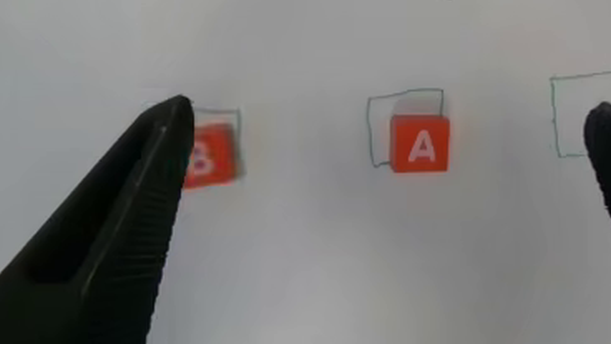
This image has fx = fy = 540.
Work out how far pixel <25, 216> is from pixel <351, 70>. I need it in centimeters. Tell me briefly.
The Euclidean distance from pixel <25, 216> to pixel <351, 70> measures 19.0 cm.

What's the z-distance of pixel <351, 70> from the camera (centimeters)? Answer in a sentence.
From where the picture was taken, pixel <351, 70> is about 28.4 cm away.

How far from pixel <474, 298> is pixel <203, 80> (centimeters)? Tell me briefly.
Straight-line distance, pixel <203, 80> to pixel <474, 298>: 20.3 cm.

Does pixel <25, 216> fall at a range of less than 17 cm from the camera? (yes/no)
No.

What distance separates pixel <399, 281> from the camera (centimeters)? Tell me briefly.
The depth at pixel <399, 281> is 31.7 cm.

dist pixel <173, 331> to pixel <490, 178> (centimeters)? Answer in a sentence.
Pixel <490, 178> lies at a distance from pixel <173, 331> of about 20.2 cm.

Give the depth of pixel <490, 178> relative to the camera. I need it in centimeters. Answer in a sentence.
Relative to the camera, pixel <490, 178> sits at a depth of 30.4 cm.

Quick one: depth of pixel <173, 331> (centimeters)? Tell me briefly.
The camera sees pixel <173, 331> at a depth of 31.8 cm.

